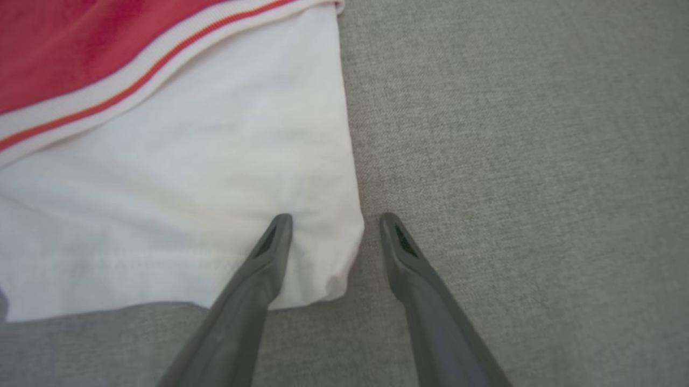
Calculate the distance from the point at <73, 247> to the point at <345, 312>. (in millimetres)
About 101 millimetres.
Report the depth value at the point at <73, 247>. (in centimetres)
About 9.2 centimetres.
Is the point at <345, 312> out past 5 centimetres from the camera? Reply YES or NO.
YES.
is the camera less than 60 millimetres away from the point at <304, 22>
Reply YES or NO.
NO.
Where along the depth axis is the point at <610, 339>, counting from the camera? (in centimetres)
About 8.4 centimetres.
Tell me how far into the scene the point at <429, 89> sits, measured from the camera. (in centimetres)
About 10.5 centimetres.
